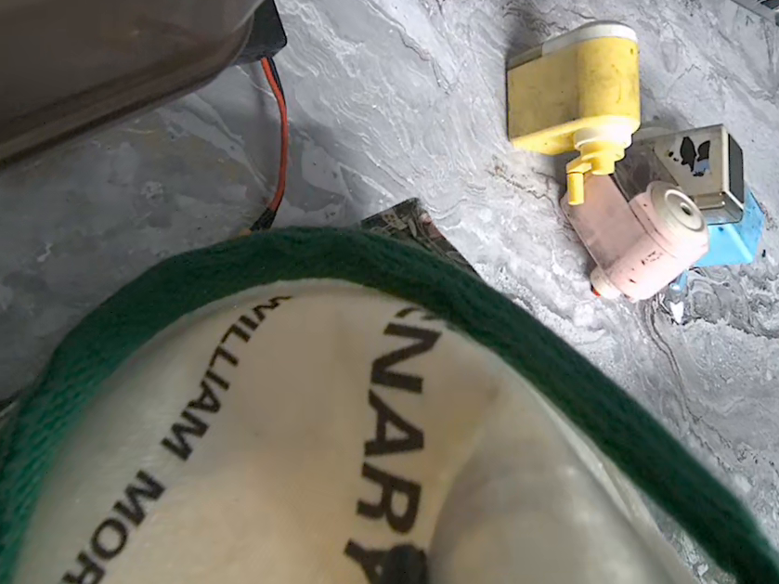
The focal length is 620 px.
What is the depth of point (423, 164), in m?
0.38
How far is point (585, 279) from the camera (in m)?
0.47
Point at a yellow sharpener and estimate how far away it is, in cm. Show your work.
Pixel: (575, 78)
Opposite edges: (507, 115), (640, 111)
Span in pixels = sqrt((640 - 507)^2 + (115 - 111)^2) = 133 px
True span: about 8.8 cm
Distance from the camera = focal length * true span / span in pixels = 620 * 8.8 / 133 = 41.0 cm
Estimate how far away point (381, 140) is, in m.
0.36
